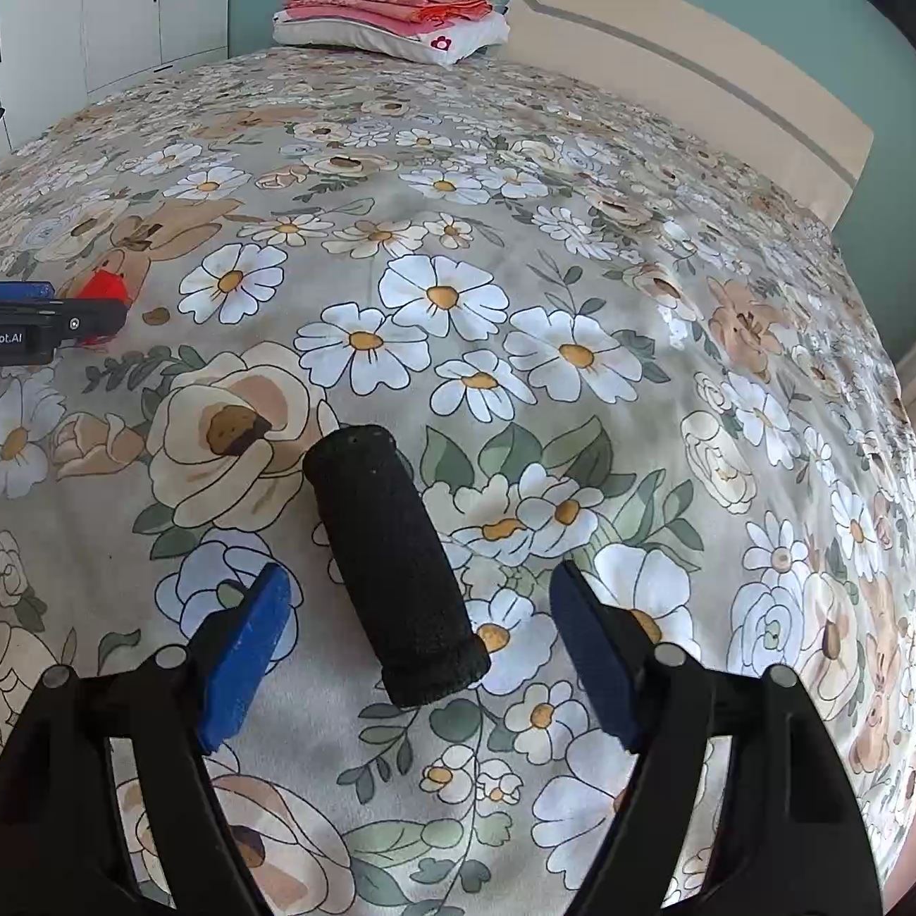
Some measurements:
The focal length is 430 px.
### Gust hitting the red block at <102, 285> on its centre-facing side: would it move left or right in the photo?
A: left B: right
A

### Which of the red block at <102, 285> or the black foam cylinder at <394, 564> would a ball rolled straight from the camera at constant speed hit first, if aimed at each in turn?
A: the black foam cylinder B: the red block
A

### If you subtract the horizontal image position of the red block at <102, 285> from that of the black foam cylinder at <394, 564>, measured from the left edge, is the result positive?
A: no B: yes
B

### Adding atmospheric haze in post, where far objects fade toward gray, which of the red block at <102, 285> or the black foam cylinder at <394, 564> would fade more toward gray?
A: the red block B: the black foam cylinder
A

